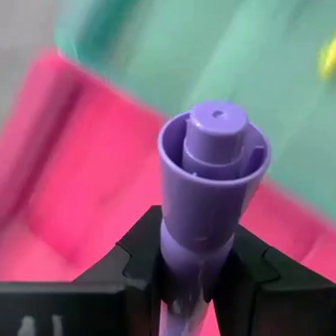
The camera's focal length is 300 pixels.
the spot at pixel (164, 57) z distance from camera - 26.7 centimeters
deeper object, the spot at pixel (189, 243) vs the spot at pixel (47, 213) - the spot at pixel (47, 213)
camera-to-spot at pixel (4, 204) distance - 25.9 centimeters
